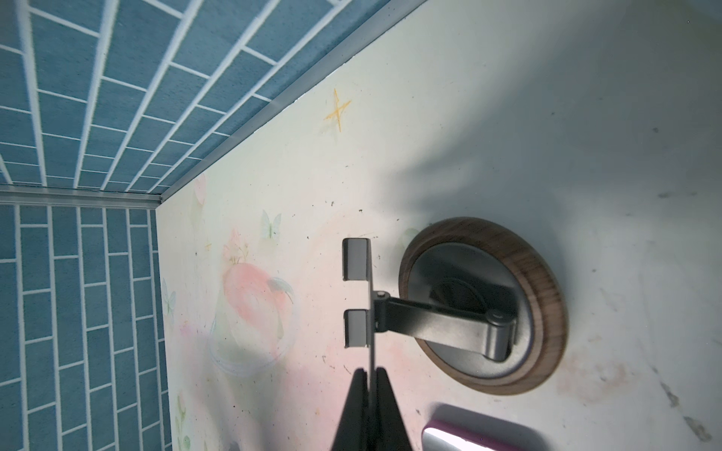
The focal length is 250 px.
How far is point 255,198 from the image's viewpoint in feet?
1.058

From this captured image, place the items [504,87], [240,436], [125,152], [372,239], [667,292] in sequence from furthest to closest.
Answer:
[125,152] → [240,436] → [372,239] → [504,87] → [667,292]

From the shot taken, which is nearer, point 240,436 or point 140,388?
point 240,436

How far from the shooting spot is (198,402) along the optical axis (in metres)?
0.481

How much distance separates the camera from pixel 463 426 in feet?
0.528

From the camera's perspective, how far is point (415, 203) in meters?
0.180

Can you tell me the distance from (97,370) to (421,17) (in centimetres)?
87.9

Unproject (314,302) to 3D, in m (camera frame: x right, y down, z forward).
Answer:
(-0.053, 0.063, 0.254)

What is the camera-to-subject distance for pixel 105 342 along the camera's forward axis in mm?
594

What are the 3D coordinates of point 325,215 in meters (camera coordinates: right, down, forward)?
(-0.040, -0.018, 0.240)

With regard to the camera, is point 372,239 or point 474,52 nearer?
point 474,52

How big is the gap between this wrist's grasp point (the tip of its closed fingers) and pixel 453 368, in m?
0.082

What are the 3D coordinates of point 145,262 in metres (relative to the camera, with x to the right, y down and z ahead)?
(-0.584, 0.065, 0.667)

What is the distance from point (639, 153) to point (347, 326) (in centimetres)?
16.1

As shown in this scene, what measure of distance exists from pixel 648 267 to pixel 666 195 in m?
0.029

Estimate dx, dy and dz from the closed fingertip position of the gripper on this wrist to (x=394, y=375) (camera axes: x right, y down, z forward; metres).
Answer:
(0.022, 0.049, 0.100)

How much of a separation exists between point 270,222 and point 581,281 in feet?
0.932

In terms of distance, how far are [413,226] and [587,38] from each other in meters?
0.125

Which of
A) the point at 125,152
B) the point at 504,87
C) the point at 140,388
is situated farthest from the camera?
the point at 140,388

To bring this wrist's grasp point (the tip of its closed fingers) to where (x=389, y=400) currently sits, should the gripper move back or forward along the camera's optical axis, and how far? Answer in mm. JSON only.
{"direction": "back", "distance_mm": 18}

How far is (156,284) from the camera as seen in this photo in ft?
2.229

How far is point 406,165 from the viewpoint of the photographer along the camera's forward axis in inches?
7.24

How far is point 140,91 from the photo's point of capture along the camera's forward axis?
0.282 m

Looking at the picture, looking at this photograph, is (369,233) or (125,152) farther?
(125,152)

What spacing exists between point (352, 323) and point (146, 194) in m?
0.776

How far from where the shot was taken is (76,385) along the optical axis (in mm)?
552

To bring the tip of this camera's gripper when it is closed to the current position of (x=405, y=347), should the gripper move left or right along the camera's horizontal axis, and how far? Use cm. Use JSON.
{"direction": "right", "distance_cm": 2.9}
